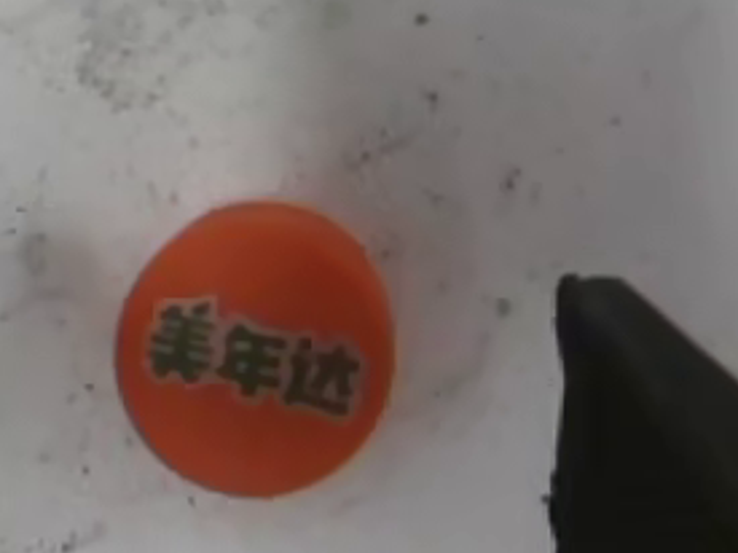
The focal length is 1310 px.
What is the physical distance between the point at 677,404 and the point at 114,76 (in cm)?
7.2

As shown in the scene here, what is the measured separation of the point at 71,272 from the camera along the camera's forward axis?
14.3 centimetres

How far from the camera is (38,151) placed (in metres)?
0.142

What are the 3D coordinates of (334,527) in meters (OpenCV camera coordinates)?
(-0.004, 0.027, 0.147)

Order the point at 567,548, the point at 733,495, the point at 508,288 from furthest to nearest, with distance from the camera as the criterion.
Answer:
the point at 508,288
the point at 567,548
the point at 733,495

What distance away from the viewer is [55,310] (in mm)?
144

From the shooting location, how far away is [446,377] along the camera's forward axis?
0.475 ft

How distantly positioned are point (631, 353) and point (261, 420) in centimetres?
4.2

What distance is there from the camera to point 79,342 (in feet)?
0.474

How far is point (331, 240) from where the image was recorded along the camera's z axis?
13.5 centimetres

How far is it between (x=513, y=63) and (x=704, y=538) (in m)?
0.065

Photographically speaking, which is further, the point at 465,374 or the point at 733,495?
the point at 465,374

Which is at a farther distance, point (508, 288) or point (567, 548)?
point (508, 288)

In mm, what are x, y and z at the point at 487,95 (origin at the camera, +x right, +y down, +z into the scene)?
(13, -19, 141)

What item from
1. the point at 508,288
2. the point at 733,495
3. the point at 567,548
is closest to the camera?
the point at 733,495

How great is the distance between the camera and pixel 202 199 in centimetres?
14.2

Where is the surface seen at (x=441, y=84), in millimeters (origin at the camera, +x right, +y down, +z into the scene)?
(8, -21, 140)

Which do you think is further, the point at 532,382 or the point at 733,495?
the point at 532,382

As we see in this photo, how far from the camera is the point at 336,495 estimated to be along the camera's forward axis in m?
0.146

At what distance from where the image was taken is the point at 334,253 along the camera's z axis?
0.438 feet

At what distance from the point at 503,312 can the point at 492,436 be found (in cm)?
1.3

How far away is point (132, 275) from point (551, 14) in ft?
0.175

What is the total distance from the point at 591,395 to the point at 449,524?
0.042 meters
